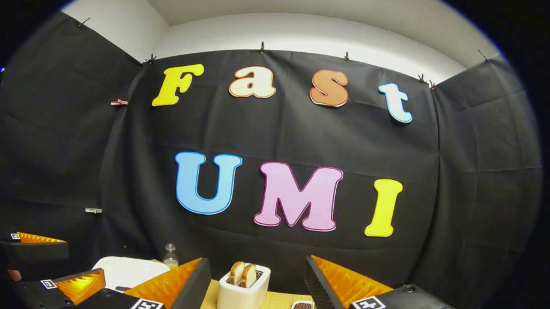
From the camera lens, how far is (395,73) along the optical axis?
0.95m

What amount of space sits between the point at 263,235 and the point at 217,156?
0.44 metres

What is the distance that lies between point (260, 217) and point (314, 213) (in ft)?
0.76

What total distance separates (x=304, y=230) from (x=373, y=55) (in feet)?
4.28

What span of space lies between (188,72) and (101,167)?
0.77 m

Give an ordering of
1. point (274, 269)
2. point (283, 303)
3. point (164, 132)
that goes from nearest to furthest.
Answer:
point (283, 303)
point (274, 269)
point (164, 132)

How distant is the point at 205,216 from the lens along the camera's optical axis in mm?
770

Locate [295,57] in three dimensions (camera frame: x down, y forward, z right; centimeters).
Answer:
(-63.7, 97.6, 12.8)

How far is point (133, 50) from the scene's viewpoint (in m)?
0.82

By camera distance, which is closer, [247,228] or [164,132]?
[247,228]

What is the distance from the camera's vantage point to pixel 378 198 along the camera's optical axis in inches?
30.02

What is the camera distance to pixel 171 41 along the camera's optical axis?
1046 mm

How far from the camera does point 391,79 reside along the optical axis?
36.75 inches

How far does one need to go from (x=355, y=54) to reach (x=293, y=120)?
2.455 feet

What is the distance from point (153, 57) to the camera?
101.6 centimetres

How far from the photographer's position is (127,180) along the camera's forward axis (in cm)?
73.7

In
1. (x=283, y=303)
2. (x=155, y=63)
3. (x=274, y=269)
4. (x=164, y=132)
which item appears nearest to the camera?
(x=283, y=303)

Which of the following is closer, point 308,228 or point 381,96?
point 308,228

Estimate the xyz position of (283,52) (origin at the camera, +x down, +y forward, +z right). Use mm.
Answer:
(-682, 985, 66)

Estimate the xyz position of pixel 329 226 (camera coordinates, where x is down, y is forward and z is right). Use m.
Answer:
(0.339, 0.741, 0.238)

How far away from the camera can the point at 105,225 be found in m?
0.63

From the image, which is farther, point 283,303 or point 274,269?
point 274,269

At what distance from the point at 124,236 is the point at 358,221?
1.15 meters
